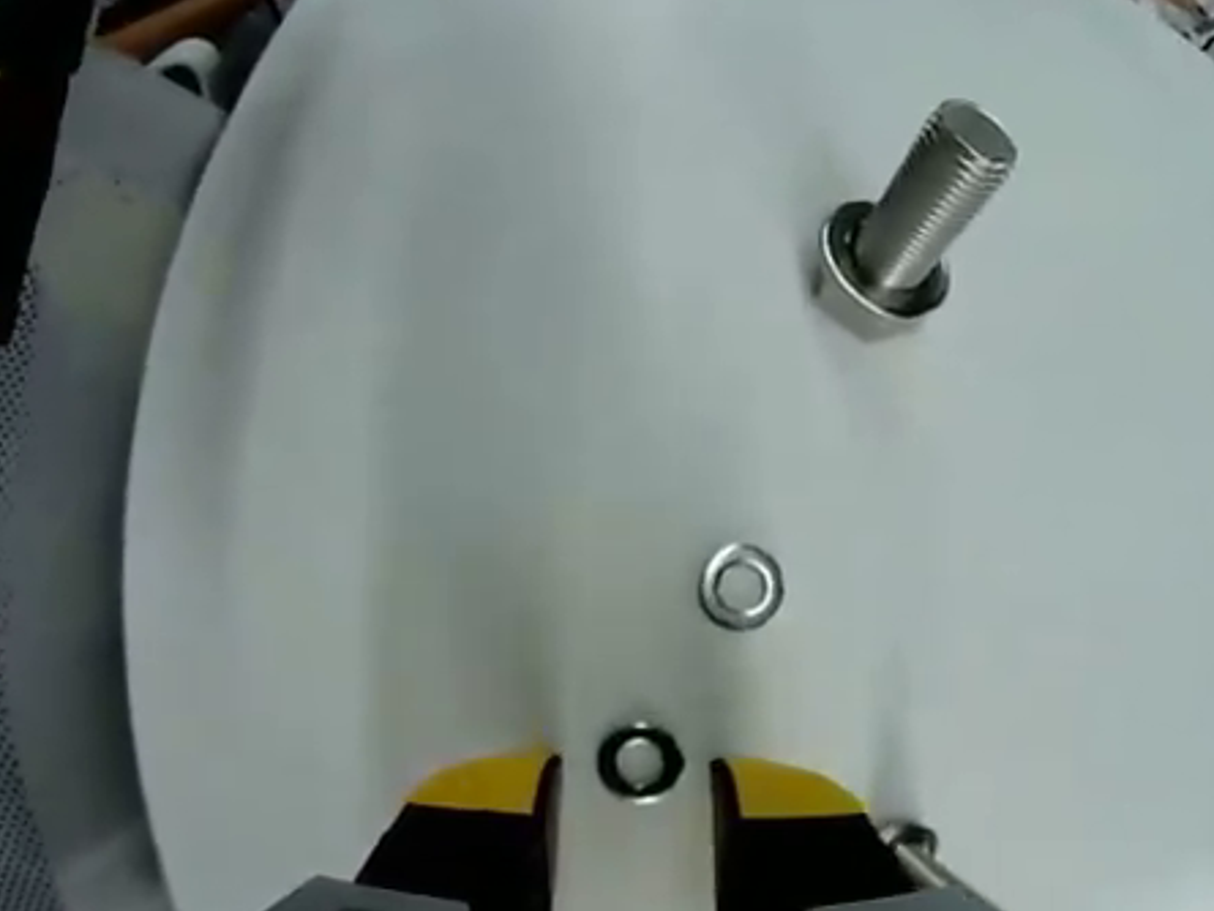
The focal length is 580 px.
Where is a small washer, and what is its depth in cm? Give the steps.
Location: (740, 565)
Edges: (740, 544), (740, 628)
Apparent size = 628 - 544 = 84 px
Real size ≈ 1.9 cm
Distance = focal length * real size / apparent size = 580 * 1.9 / 84 = 13.1 cm
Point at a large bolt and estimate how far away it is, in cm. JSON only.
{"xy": [879, 276], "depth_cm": 12.0}
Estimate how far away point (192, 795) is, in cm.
12.3
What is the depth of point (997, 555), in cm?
12.7
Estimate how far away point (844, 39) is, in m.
0.159
